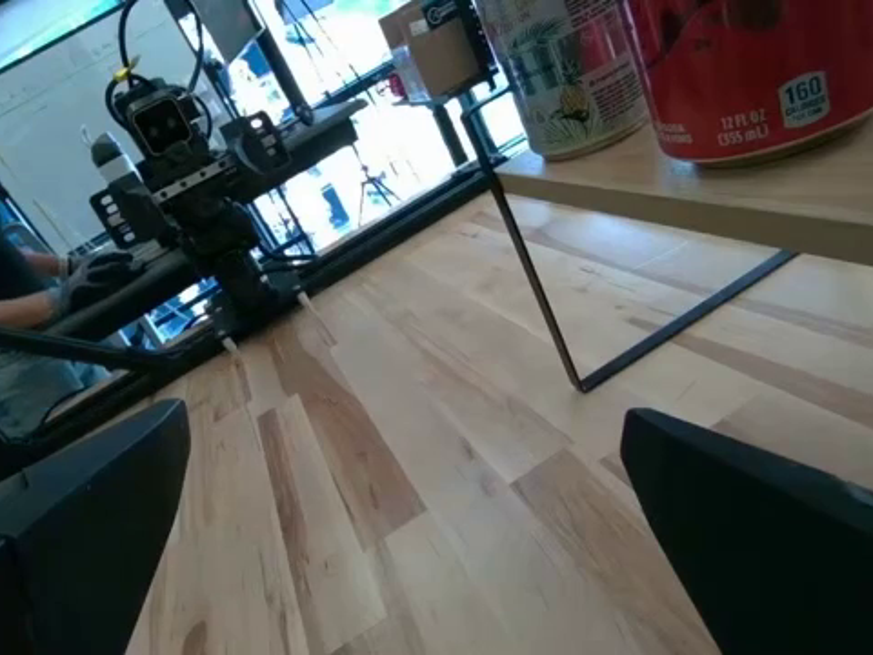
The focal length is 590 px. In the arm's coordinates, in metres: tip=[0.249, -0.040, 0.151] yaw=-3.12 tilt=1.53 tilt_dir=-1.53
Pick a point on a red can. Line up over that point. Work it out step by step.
Red can: at (766, 71)
Spot straight below the gripper: below the image
Gap right in the image ≈ 0.118 m
Gap up in the image ≈ 0.084 m
Image right, in the arm's axes = (cos(yaw), sin(yaw)) = (cos(-3.12), sin(-3.12)) = (-1.000, -0.022)
Image up, in the arm's axes = (-sin(yaw), cos(yaw)) = (0.022, -1.000)
Move = gap right · image right + gap up · image up = 0.118 · (-1.000, -0.022) + 0.084 · (0.022, -1.000) = (-0.116, -0.087) m
Goal = tip + move = (0.249, -0.040) + (-0.116, -0.087) = (0.133, -0.127) m
Distance to move = √((-0.116)² + (-0.087)²) = 0.145 m
Lined up already (within 0.02 m)? 0.145 ≥ 0.02, so no
